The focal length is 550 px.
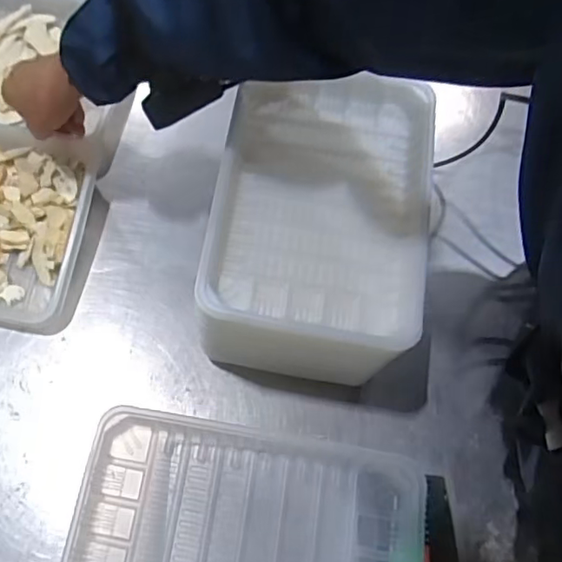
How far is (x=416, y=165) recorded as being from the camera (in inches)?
18.56

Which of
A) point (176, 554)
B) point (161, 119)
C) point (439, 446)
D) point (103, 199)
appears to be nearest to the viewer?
point (176, 554)

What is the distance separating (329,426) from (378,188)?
0.707 feet

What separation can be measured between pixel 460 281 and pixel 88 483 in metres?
0.40

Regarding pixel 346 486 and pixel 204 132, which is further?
pixel 204 132

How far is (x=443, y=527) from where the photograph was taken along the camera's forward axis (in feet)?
1.46

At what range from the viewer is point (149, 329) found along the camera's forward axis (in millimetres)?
532

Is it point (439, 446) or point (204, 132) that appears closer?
point (439, 446)

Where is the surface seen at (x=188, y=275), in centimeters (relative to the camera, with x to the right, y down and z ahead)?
(-9.9, -0.4, 56.0)

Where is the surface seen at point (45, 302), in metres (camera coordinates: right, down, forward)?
(-0.243, 0.023, 0.531)

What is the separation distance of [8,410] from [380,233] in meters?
0.37

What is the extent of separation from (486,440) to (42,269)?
45.4cm

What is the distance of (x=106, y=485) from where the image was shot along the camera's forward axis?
1.257 feet

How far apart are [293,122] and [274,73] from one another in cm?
12.4

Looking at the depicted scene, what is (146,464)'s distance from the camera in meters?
0.39

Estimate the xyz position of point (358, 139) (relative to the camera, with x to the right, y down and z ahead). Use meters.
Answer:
(0.061, -0.118, 0.483)

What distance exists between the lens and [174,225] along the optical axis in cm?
57.7

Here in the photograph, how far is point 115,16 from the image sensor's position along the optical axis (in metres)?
0.40

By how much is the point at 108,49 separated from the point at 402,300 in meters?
0.29

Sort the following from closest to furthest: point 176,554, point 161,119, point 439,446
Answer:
point 176,554 < point 161,119 < point 439,446

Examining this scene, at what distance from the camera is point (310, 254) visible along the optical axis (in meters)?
0.43

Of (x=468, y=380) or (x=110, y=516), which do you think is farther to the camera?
(x=468, y=380)

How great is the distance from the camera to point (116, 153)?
0.61m
